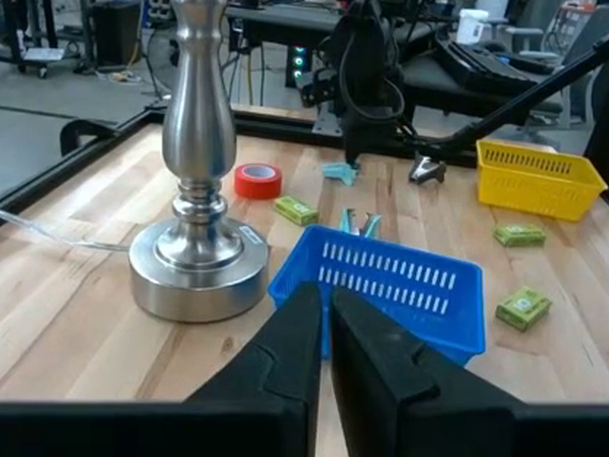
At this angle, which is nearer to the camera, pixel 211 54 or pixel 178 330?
pixel 211 54

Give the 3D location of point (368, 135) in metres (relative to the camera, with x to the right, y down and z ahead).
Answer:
(0.086, -0.128, 0.649)

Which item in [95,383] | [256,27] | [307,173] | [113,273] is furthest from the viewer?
[256,27]

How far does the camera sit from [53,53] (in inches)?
140.49

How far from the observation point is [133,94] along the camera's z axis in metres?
3.45

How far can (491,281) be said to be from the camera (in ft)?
1.63

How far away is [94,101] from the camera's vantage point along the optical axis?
3.23 metres

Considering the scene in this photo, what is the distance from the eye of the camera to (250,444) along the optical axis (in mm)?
35

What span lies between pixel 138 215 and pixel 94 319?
17.0cm

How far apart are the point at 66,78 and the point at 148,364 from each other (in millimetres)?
3980

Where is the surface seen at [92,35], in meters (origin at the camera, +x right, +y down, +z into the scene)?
(-1.687, -1.532, 3.632)

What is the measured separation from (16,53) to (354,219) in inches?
151.13

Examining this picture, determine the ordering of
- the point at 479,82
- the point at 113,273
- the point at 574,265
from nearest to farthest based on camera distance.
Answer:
the point at 113,273, the point at 574,265, the point at 479,82

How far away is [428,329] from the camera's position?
1.347 ft

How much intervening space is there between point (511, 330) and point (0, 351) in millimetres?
417

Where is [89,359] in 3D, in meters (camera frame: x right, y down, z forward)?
(-0.159, 0.097, 0.343)

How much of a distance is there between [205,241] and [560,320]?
333mm

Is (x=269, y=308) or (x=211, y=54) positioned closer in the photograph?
(x=211, y=54)

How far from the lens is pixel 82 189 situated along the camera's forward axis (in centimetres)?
56.3

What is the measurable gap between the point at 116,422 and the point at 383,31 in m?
0.54

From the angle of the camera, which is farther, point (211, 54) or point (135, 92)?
point (135, 92)

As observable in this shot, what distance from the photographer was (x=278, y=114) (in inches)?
34.31

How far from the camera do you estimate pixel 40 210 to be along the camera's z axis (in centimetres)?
50.9
